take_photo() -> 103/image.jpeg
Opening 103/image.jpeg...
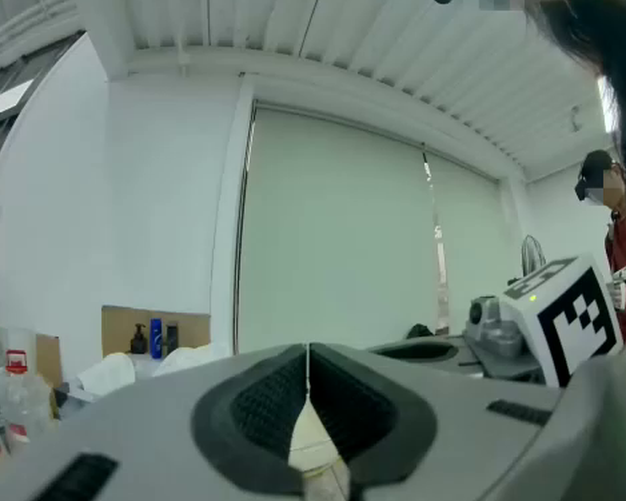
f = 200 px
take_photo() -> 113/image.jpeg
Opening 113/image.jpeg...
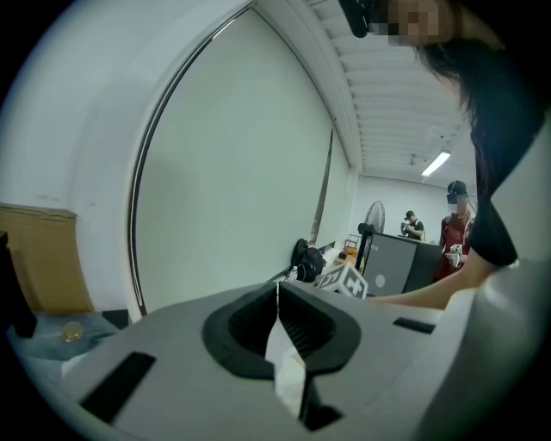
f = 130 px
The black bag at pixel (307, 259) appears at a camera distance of 127.7 cm.
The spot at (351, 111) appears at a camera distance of 138.8 cm.
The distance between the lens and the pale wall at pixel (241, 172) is 58.6 cm.
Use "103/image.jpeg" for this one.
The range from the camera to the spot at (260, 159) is 125.9 cm.
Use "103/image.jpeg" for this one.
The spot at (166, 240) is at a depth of 87.4 cm.
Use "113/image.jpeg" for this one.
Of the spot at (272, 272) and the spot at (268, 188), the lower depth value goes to the spot at (268, 188).
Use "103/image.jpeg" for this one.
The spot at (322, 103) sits 137.7 cm from the camera.
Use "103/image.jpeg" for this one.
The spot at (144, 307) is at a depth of 78.7 cm.
